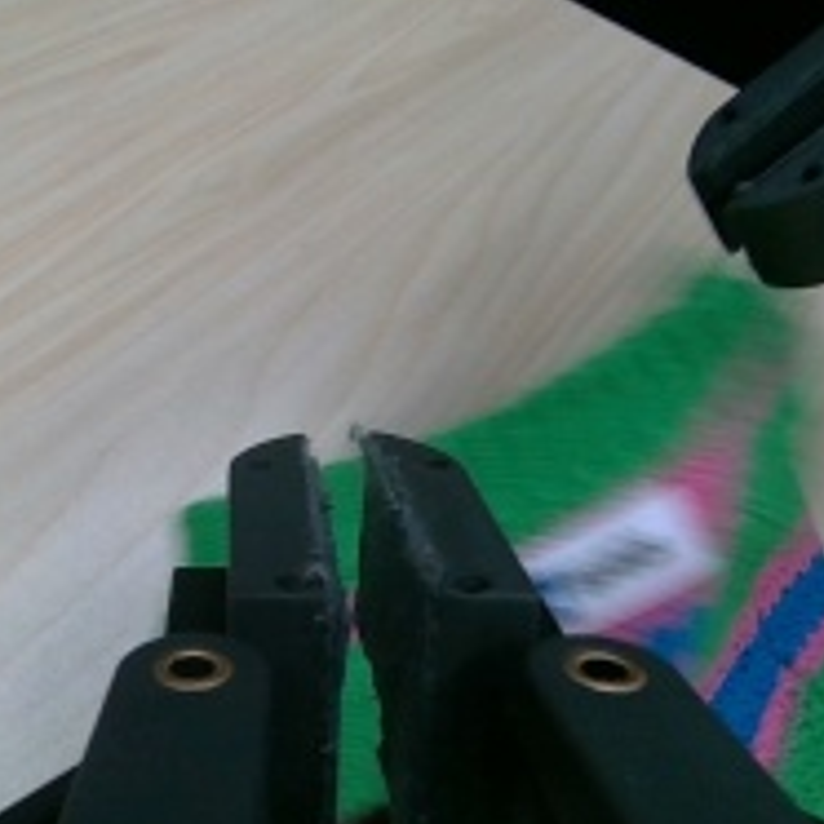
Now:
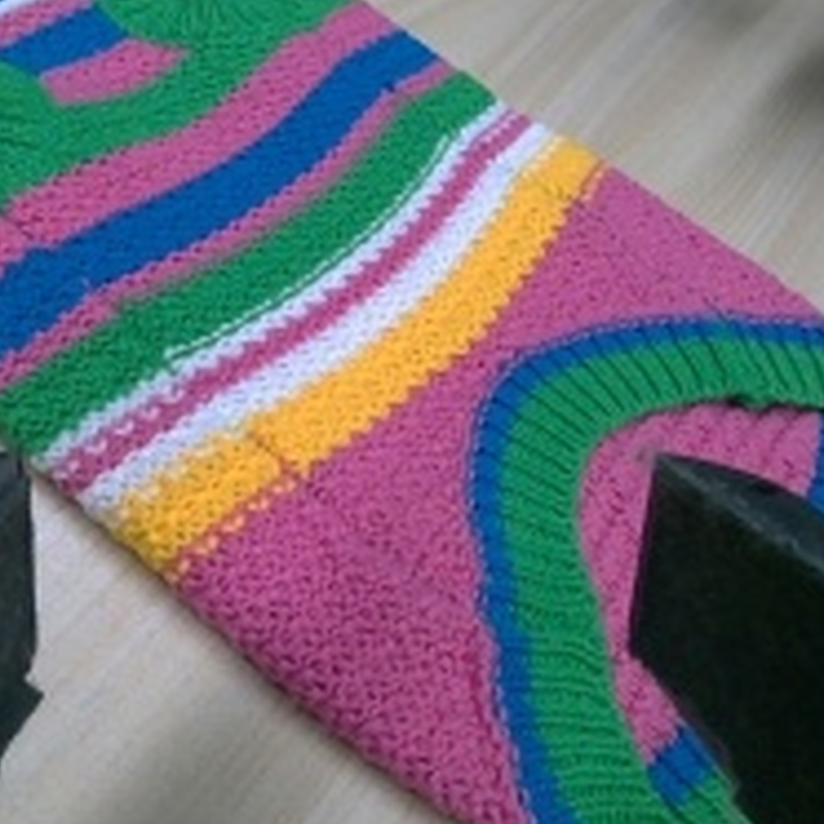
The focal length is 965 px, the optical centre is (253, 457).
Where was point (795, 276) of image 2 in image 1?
out of view
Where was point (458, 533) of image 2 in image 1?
out of view
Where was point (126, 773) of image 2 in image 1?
out of view
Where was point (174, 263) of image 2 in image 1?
out of view
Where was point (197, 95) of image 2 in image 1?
hidden
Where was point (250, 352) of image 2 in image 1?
out of view
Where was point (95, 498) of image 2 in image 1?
out of view
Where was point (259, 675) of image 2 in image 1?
out of view
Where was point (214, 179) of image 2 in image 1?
out of view
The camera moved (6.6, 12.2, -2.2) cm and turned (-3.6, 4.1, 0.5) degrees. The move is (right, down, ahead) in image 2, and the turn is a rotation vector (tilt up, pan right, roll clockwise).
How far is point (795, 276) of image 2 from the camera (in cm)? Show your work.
Match in image 1: out of view, so can't triangulate
Depth ≈ 24.8 cm
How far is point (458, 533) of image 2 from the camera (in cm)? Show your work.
Match in image 1: out of view, so can't triangulate
Depth ≈ 17.3 cm
